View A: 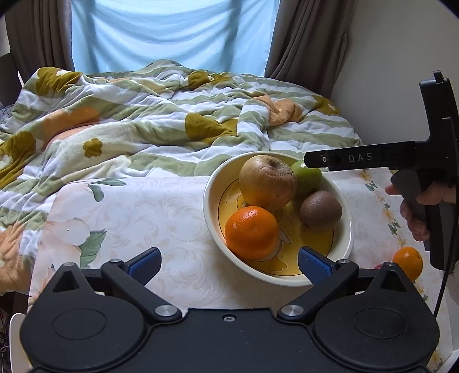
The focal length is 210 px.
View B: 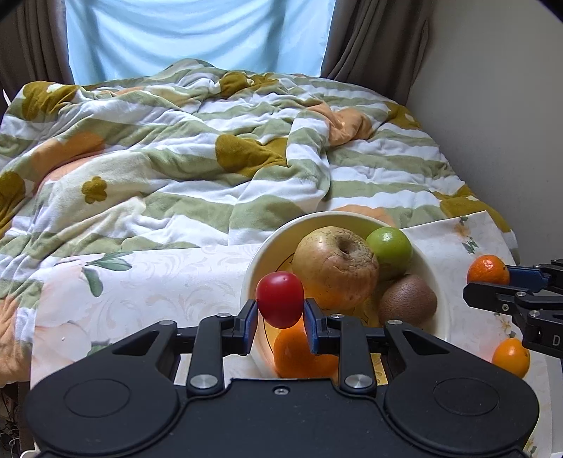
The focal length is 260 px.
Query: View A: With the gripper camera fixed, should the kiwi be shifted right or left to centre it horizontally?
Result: left
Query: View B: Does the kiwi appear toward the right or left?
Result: right
